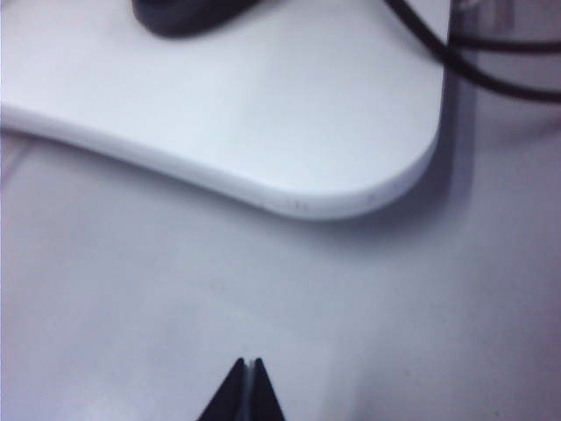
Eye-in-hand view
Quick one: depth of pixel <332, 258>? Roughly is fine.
around 19 centimeters
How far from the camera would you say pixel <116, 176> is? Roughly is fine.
around 22 centimeters
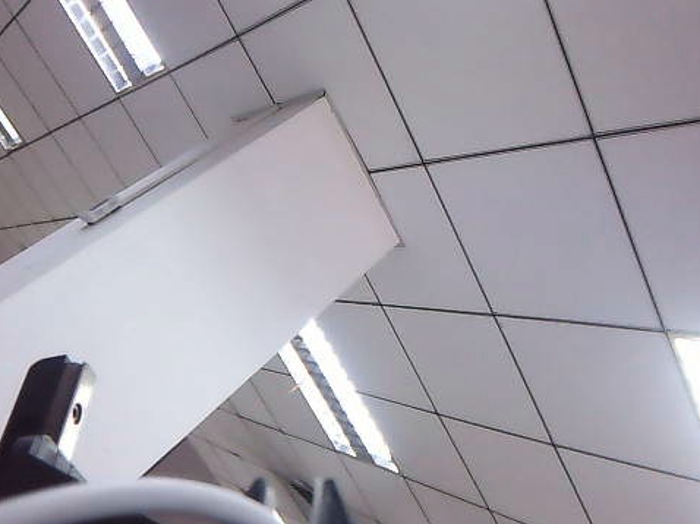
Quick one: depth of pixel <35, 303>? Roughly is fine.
around 152 centimeters
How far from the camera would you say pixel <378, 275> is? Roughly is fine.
around 243 centimeters
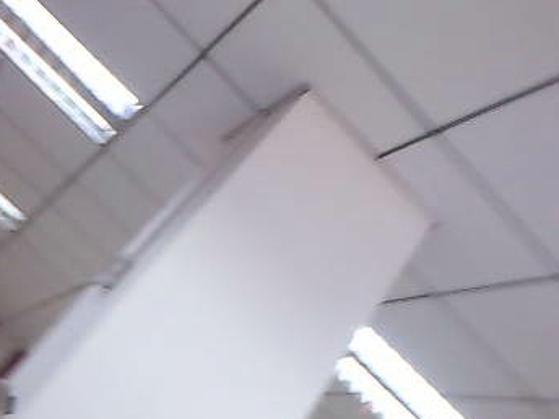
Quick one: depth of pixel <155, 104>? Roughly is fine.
around 260 centimeters
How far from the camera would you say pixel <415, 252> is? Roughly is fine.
around 235 centimeters
